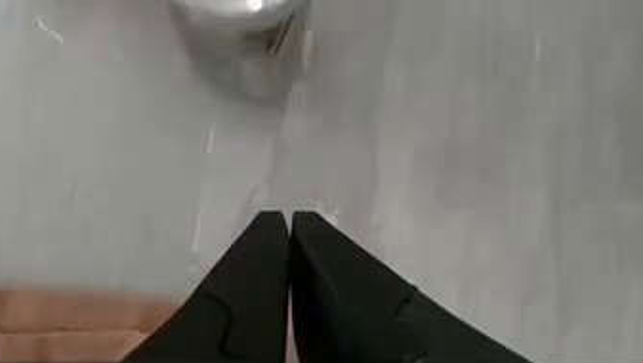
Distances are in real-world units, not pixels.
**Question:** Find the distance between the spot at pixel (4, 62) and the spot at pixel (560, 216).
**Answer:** Approximately 25.7 centimetres.

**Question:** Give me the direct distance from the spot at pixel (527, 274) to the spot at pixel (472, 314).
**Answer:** Approximately 2.9 centimetres.

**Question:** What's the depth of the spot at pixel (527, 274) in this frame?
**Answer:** Approximately 28.0 centimetres.

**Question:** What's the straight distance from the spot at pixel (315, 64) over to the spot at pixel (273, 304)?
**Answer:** Approximately 21.8 centimetres.

